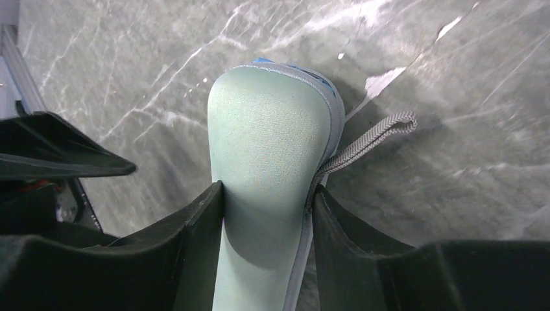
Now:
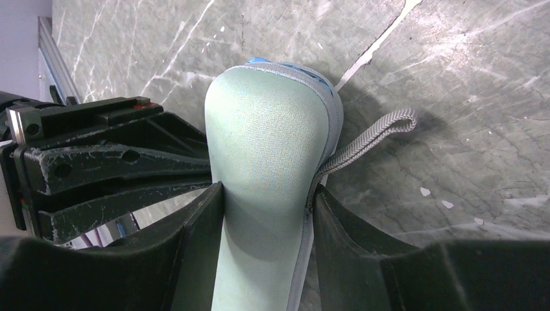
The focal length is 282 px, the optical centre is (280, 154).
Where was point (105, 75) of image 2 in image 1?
[79, 97]
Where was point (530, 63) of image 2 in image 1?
[458, 159]
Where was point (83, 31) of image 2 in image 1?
[56, 50]
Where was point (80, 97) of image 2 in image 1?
[49, 112]
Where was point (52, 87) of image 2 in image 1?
[17, 102]
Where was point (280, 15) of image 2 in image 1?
hidden
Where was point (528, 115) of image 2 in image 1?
[456, 198]
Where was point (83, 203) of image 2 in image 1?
hidden
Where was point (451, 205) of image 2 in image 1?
hidden
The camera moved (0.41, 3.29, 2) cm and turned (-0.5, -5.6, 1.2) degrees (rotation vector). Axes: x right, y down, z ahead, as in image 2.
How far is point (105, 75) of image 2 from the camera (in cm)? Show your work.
Match in image 1: (79, 97)
Lens distortion: small
Corrected for the turn = (79, 97) rotated by (0.5, 5.6, -1.2) degrees = (117, 102)
Shift in y = 102 − 75 = 27 px
Pixels from centre = 102 − 154 = -52 px
Depth = (focal length × move down − pixels from centre × move ahead) ÷ shift = (282 × 3.29 − (-52) × 2) ÷ 27 = (927.78 − (-104)) ÷ 27 = 1031.78 ÷ 27 = 38.2 cm
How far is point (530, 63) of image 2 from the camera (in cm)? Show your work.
Match in image 1: (458, 159)
Lens distortion: small
Corrected for the turn = (458, 159) rotated by (0.5, 5.6, -1.2) degrees = (499, 153)
Shift in y = 153 − 63 = 90 px
Pixels from centre = 153 − 154 = -1 px
Depth = (focal length × move down − pixels from centre × move ahead) ÷ shift = (282 × 3.29 − (-1) × 2) ÷ 90 = (927.78 − (-2)) ÷ 90 = 929.78 ÷ 90 = 10.3 cm
